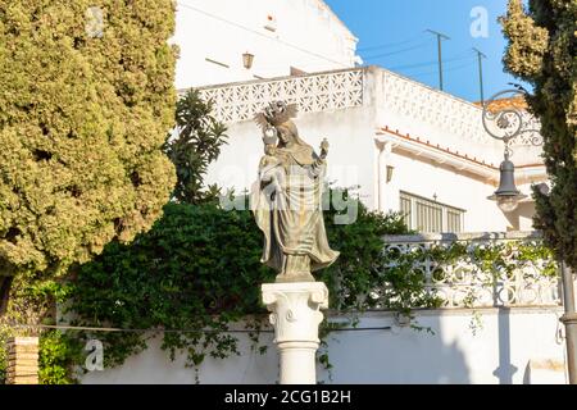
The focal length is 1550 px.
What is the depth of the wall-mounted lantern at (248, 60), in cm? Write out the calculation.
Edge pixels: (247, 51), (247, 69)
Real size: about 35.3 cm
Apparent size = 69 - 51 = 18 px
Distance from the camera = focal length * real size / apparent size = 1550 * 35.3 / 18 = 3039.7 cm
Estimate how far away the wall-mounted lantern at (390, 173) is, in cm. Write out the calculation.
Edge pixels: (390, 165), (389, 182)
Real size: about 25.9 cm
Apparent size = sqrt((390 - 389)^2 + (182 - 165)^2) = 17 px
Distance from the camera = focal length * real size / apparent size = 1550 * 25.9 / 17 = 2361.5 cm
